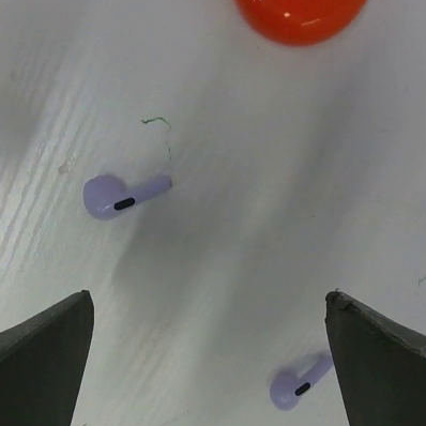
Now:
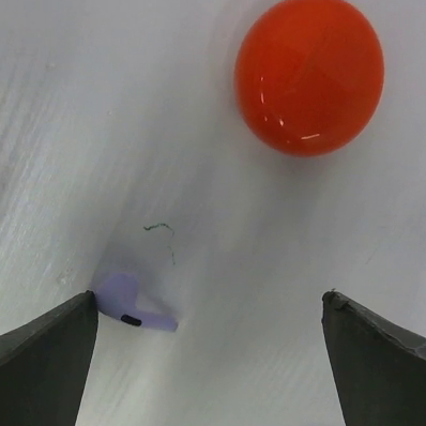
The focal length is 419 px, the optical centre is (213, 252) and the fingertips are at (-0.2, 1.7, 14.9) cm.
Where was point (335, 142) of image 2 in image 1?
[336, 25]
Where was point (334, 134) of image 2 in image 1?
[334, 16]
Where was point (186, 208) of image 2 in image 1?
[184, 103]
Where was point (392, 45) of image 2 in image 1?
out of view
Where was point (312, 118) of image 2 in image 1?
[311, 4]
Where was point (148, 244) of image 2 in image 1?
[145, 136]
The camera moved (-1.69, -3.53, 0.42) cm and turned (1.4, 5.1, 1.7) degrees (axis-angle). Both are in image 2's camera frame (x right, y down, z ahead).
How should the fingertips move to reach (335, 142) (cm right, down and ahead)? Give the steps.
In image 1: (336, 25)
Lens distortion: small
Corrected for the turn = (336, 25) rotated by (-1.4, -5.1, -1.7) degrees = (289, 40)
Disparity in y = 40 - 142 = -102 px
Pixels from centre = 40 - 252 = -212 px
Depth = (focal length * move down - pixels from centre * move ahead) / disparity = (419 * (-3.53) - (-212) * 0.42) / (-102) = (-1479.07 - (-89.04)) / (-102) = -1390.03 / (-102) = 13.6 cm
Right of the camera = (x - centre x) * depth / focal length = (335 - 213) * 13.6 / 419 = 4.0 cm
Down from the camera = (y - centre y) * depth / focal length = (142 - 252) * 13.6 / 419 = -3.6 cm
From the fingertips = (right, down, depth) - fingertips = (4.0, -3.6, 13.6) - (-0.2, 1.7, 14.9) = (4.2, -5.3, -1.3) cm
Between the fingers? no
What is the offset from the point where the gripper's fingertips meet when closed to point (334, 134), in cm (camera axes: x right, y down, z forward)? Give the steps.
In image 1: (334, 16)
Lens distortion: small
Corrected for the turn = (334, 16) rotated by (-1.4, -5.1, -1.7) degrees = (287, 31)
Disparity in y = 31 - 134 = -103 px
Pixels from centre = 31 - 252 = -221 px
Depth = (focal length * move down - pixels from centre * move ahead) / disparity = (419 * (-3.53) - (-221) * 0.42) / (-103) = (-1479.07 - (-92.82)) / (-103) = -1386.25 / (-103) = 13.5 cm
Right of the camera = (x - centre x) * depth / focal length = (334 - 213) * 13.5 / 419 = 3.9 cm
Down from the camera = (y - centre y) * depth / focal length = (134 - 252) * 13.5 / 419 = -3.8 cm
From the fingertips = (right, down, depth) - fingertips = (3.9, -3.8, 13.5) - (-0.2, 1.7, 14.9) = (4.1, -5.5, -1.4) cm
Between the fingers? no
